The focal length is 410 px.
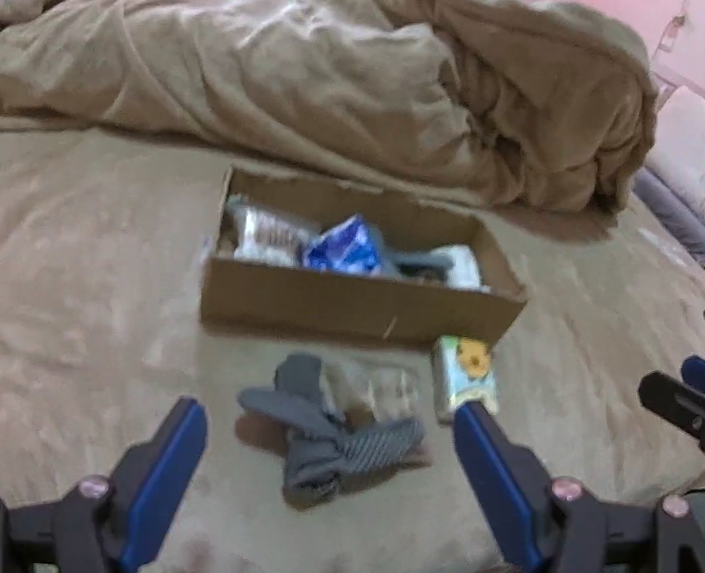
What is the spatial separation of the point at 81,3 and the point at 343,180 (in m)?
0.503

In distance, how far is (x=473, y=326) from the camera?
12.85 inches

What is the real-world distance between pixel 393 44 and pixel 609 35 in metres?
0.292

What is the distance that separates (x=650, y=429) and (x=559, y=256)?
292 mm

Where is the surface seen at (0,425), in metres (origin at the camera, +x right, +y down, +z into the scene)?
(-0.227, 0.088, 0.180)

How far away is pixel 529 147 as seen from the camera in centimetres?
55.9

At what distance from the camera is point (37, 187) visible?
34.2cm

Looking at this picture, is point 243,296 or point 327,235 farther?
point 327,235

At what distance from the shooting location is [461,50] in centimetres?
52.1

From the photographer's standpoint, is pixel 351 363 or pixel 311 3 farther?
pixel 311 3

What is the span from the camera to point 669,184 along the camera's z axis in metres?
1.122

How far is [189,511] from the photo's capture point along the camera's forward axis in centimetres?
19.9

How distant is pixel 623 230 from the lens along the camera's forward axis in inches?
31.28

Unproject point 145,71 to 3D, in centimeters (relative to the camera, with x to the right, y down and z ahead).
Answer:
(-25.4, -27.4, 41.7)

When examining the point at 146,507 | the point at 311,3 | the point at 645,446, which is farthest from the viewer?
the point at 311,3

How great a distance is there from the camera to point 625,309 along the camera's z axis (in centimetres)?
51.5

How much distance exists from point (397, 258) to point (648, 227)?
3.199ft
